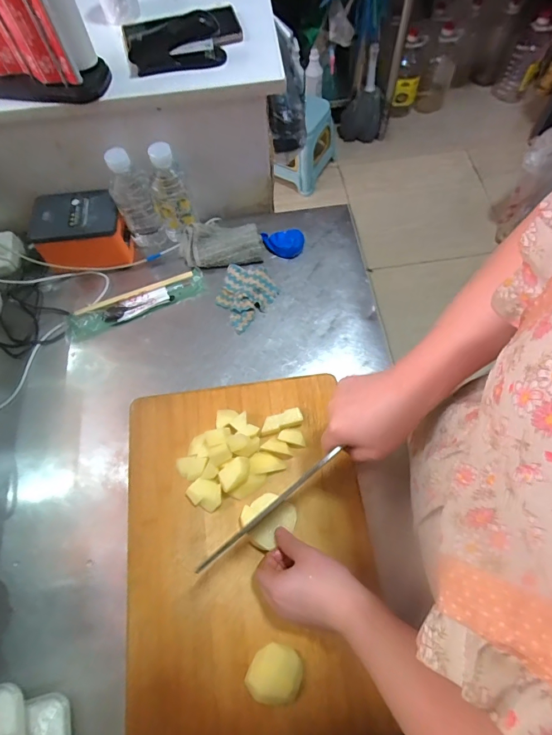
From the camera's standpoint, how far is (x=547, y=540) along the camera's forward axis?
18.2 cm

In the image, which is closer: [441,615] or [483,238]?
[441,615]

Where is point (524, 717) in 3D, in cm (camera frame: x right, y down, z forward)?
(10.2, 14.4, 16.5)

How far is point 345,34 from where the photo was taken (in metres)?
1.520

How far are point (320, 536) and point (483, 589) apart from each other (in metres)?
0.299

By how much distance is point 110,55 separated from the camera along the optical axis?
53.6 cm

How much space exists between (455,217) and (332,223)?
1229mm

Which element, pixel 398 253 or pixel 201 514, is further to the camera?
pixel 398 253

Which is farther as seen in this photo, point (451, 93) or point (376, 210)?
point (451, 93)

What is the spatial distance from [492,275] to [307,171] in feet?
4.996

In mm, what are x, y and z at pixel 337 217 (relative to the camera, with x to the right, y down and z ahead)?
(107, -260, 700)

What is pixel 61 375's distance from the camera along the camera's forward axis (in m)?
0.606

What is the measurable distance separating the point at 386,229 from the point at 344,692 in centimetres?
160.9

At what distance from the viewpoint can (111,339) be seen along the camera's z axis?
0.611m

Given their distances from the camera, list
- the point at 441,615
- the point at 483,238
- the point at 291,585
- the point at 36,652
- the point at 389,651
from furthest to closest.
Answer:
the point at 483,238
the point at 36,652
the point at 291,585
the point at 389,651
the point at 441,615

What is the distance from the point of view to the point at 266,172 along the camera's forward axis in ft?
2.176

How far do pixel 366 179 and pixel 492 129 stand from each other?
2.150 ft

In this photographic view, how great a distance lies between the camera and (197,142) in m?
0.602

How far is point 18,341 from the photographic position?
624mm

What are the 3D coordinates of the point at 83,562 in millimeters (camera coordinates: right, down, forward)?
(-243, 245, 507)

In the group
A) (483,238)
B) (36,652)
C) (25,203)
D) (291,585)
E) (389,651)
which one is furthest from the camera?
(483,238)

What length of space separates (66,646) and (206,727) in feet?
0.624

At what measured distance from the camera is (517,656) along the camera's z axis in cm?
18.3
